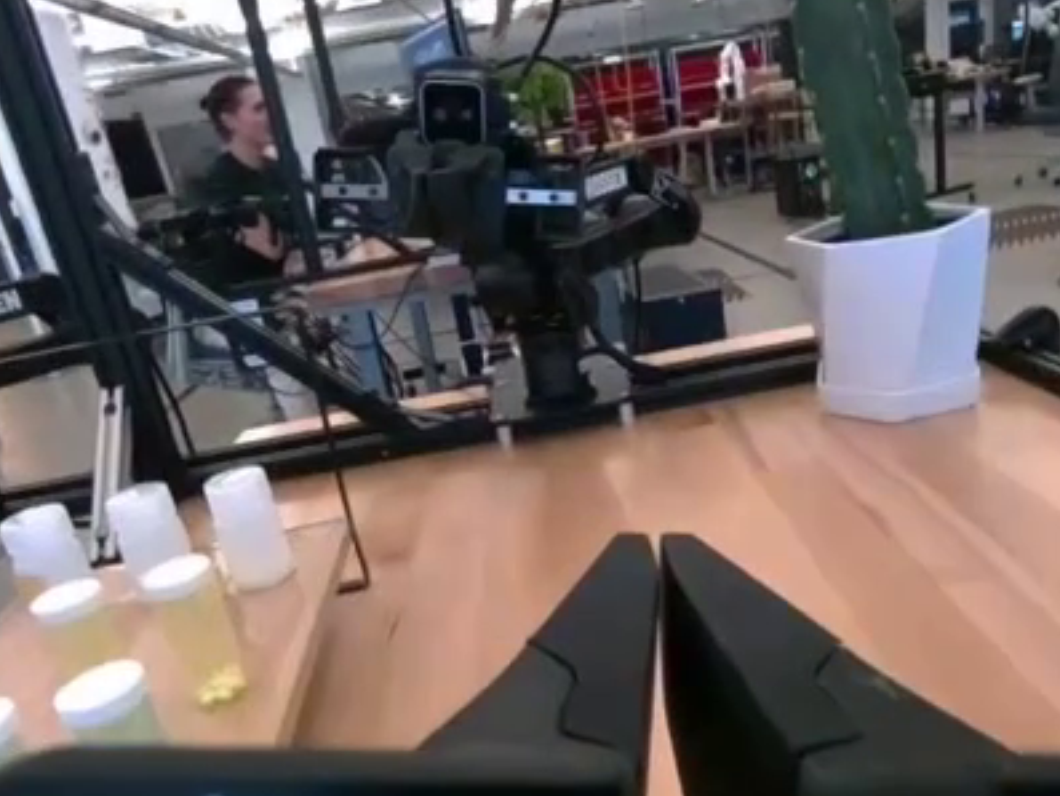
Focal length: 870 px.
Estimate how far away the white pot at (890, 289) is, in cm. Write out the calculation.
True span ≈ 12.4 cm
Edge pixels: (815, 328), (981, 302)
Apparent span = √((981 − 815)² + (328 − 302)²) = 168 px
Depth = focal length × true span / apparent span = 870 × 12.4 / 168 = 64.2 cm
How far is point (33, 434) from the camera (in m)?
0.832
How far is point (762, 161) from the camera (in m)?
4.373
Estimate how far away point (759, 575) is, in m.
0.473
